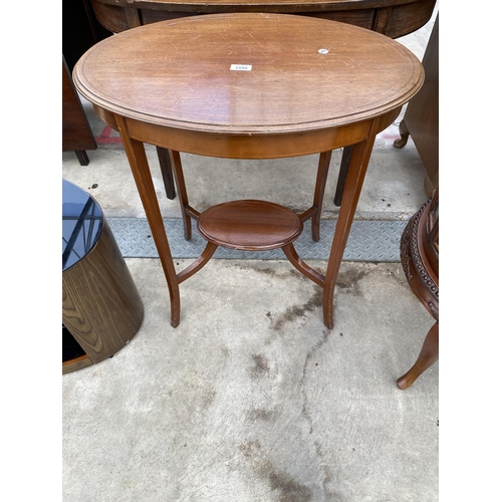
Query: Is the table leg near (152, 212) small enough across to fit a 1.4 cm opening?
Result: No.
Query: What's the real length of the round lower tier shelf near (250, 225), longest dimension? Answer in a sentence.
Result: Based on the photo, the length of the round lower tier shelf near (250, 225) is estimated at 30 cm.
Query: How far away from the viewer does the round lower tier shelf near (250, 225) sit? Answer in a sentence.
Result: The round lower tier shelf near (250, 225) appears at a camera distance of 142 cm.
